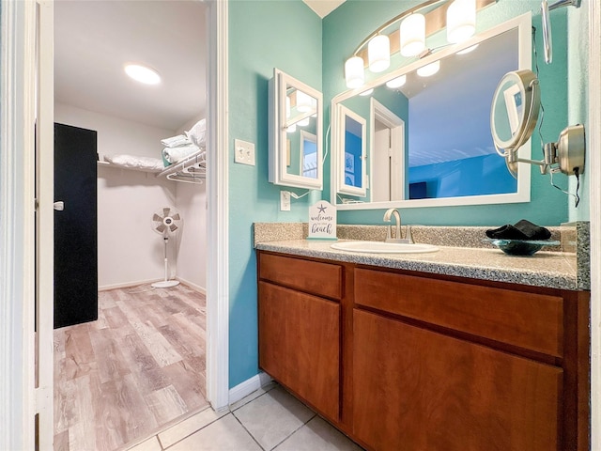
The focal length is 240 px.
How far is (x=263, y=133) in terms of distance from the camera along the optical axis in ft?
4.51

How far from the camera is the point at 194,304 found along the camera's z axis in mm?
2641

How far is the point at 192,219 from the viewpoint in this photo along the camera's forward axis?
331 centimetres

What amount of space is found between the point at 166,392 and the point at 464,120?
6.87 ft

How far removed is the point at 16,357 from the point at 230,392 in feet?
2.77

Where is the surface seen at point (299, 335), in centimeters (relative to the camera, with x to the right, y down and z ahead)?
(-1, 51, 108)

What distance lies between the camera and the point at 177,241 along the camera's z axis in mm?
3641

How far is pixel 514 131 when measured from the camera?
2.69ft

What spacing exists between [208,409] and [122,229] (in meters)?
2.97

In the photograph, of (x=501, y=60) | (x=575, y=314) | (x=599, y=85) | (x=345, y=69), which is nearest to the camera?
(x=599, y=85)

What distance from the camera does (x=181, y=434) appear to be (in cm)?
103

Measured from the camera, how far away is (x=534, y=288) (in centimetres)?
54

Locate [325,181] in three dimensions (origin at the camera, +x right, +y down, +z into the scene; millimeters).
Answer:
(183, -321, 1729)

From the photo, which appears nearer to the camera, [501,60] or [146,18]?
[501,60]

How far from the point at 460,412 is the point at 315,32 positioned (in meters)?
2.19

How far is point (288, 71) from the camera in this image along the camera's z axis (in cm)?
151

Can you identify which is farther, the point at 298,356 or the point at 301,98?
the point at 301,98

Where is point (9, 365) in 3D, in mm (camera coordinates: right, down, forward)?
(-855, 410, 692)

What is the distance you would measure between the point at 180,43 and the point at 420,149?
78.7 inches

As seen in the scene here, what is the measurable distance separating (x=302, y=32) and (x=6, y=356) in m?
2.11

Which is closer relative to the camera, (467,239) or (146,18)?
(467,239)

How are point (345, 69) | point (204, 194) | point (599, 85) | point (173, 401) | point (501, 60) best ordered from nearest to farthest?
point (599, 85) < point (501, 60) < point (173, 401) < point (345, 69) < point (204, 194)

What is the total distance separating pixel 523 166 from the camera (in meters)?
0.98
